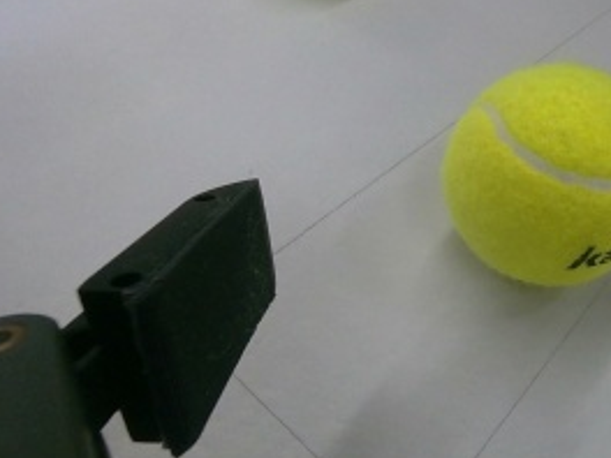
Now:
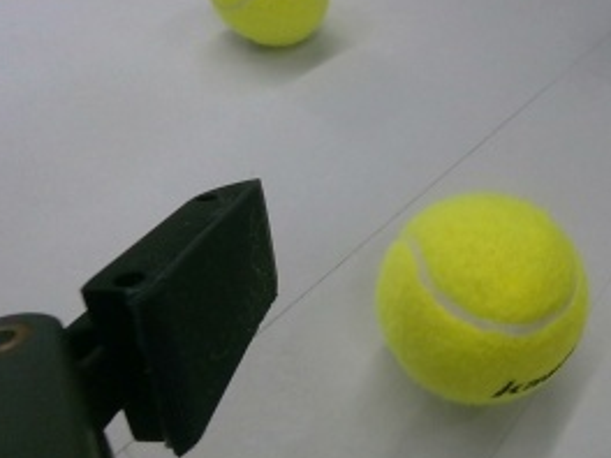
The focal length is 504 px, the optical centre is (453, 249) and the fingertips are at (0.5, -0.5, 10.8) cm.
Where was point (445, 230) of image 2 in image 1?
[525, 87]
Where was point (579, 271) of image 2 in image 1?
out of view
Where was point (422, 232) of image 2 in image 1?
[498, 93]
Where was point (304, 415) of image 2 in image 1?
[365, 298]
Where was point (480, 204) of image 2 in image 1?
[558, 67]
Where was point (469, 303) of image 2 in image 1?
[552, 154]
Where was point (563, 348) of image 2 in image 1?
out of view
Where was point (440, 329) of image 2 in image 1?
[520, 183]
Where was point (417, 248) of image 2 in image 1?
[493, 108]
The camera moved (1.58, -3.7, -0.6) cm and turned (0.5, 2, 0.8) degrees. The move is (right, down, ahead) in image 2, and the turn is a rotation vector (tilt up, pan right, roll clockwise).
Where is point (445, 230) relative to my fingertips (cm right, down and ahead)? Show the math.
Same point in image 1: (525, 87)
Lens distortion: small
With the camera's turn undone = (525, 87) rotated by (-0.5, -2, -0.8) degrees = (505, 92)
Shift in y = 92 − 230 = -138 px
Pixels from centre = 92 − 249 = -157 px
Depth = (focal length × move down − pixels from centre × move ahead) / shift = (504 × (-3.7) − (-157) × (-0.6)) / (-138) = (-1864.8 − 94.2) / (-138) = -1959 / (-138) = 14.2 cm
Right of the camera = (x − centre x) × depth / focal length = (445 − 453) × 14.2 / 504 = -0.2 cm
Down from the camera = (y − centre y) × depth / focal length = (230 − 249) × 14.2 / 504 = -0.5 cm
From the fingertips = (right, down, depth) − fingertips = (-0.2, -0.5, 14.2) − (0.5, -0.5, 10.8) = (-0.7, 0.0, 3.4) cm
Between the fingers? no
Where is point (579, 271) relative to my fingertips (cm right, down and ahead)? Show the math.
Same point in image 1: out of view, so can't triangulate
Depth ≈ 15.1 cm
Right of the camera = (x − centre x) × depth / focal length = (579 − 453) × 15.1 / 504 = 3.8 cm
Down from the camera = (y − centre y) × depth / focal length = (271 − 249) × 15.1 / 504 = 0.7 cm
From the fingertips = (right, down, depth) − fingertips = (3.8, 0.7, 15.1) − (0.5, -0.5, 10.8) = (3.3, 1.2, 4.3) cm
Between the fingers? no
